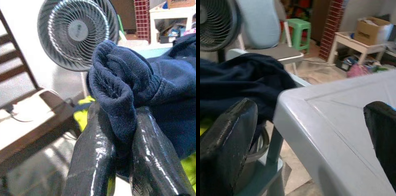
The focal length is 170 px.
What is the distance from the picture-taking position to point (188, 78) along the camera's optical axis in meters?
0.099

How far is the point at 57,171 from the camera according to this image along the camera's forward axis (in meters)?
0.922

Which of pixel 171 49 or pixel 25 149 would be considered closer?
pixel 171 49

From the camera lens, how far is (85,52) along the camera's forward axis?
0.585 meters

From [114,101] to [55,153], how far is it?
1.050m

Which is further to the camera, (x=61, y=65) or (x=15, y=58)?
(x=15, y=58)

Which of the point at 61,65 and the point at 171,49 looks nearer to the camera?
the point at 171,49

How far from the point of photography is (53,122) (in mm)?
644

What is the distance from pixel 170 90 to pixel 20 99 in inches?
34.94

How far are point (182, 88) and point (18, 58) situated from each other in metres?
0.925

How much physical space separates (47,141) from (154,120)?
618mm

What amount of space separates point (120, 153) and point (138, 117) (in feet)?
0.054

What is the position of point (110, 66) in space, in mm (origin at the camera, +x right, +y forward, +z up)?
(6, 80, 15)

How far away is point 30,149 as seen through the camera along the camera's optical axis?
1.969 feet

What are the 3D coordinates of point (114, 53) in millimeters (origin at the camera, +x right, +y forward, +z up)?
(8, 83, 23)

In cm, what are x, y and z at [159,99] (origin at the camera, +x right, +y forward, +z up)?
(3.3, 8.7, -0.1)

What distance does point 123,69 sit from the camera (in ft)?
0.257

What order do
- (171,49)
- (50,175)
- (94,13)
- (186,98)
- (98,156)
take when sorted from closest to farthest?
(98,156) → (186,98) → (171,49) → (94,13) → (50,175)

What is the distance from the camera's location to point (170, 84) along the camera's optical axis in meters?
0.090

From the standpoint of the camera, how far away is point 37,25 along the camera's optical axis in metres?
0.549

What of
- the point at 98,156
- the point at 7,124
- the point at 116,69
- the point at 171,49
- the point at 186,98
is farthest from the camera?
the point at 7,124

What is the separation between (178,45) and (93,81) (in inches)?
13.96

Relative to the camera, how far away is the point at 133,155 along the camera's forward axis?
61 mm
